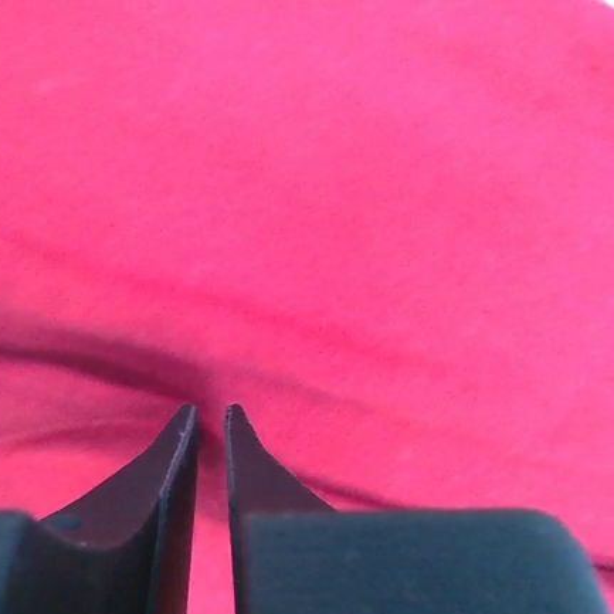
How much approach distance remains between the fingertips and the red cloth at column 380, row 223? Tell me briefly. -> 4 cm from the fingertips.
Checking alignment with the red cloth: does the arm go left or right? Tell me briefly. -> I'm going with right.
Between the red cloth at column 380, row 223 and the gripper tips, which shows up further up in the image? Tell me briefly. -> The red cloth at column 380, row 223 is further up in the image.
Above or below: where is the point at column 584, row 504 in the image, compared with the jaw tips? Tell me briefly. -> The point at column 584, row 504 appears below the jaw tips in the image.
